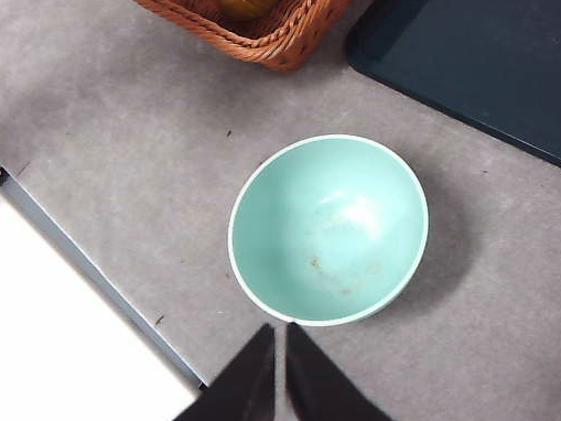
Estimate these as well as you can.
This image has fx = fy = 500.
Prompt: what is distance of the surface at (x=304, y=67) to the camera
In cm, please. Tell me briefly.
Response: From the viewpoint of this photo, the surface at (x=304, y=67) is 41.1 centimetres away.

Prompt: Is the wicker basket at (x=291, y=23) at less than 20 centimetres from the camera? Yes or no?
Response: No

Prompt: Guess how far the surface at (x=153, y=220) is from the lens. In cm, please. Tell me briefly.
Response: The distance between the lens and the surface at (x=153, y=220) is 40.2 centimetres.

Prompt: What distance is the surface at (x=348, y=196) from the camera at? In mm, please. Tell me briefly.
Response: The range from the camera to the surface at (x=348, y=196) is 346 millimetres.

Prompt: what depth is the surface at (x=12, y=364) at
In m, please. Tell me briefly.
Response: Looking through the camera, the surface at (x=12, y=364) is about 0.390 metres away.

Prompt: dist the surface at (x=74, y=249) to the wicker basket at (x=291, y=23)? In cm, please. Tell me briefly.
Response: The Euclidean distance from the surface at (x=74, y=249) to the wicker basket at (x=291, y=23) measures 25.4 centimetres.

